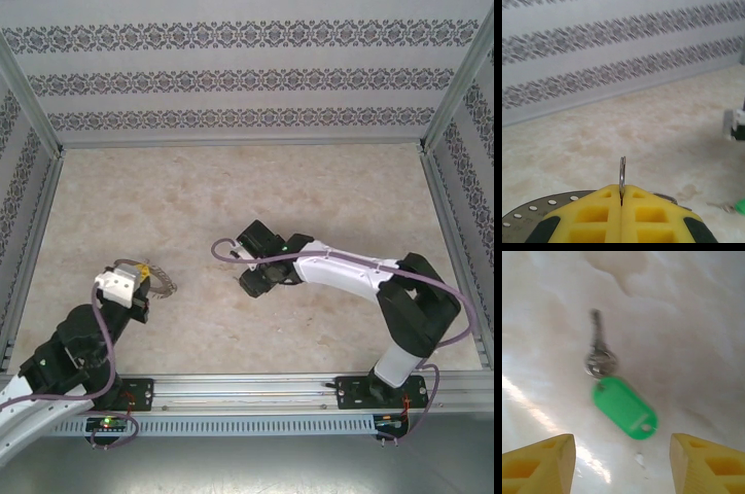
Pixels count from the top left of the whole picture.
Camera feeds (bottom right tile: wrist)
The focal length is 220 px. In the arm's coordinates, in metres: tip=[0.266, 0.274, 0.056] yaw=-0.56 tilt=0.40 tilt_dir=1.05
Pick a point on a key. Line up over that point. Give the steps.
Key: pixel (620, 404)
Going straight down, the gripper lands at: (624, 412)
Error right in the picture ≈ -0.002 m
Error up in the picture ≈ 0.005 m
Picture right, in the arm's axes = (cos(yaw), sin(yaw)) = (cos(-0.56), sin(-0.56)) = (0.847, -0.531)
Picture up, in the arm's axes = (-sin(yaw), cos(yaw)) = (0.531, 0.847)
Move = error right * picture right + error up * picture up = -0.002 * (0.847, -0.531) + 0.005 * (0.531, 0.847) = (0.001, 0.005) m
New position = tip + move = (0.266, 0.274) + (0.001, 0.005) = (0.267, 0.279) m
Distance to move = sqrt(0.001^2 + 0.005^2) = 0.005 m
Lined up before the move (within 0.02 m)? 0.005 < 0.02, so yes
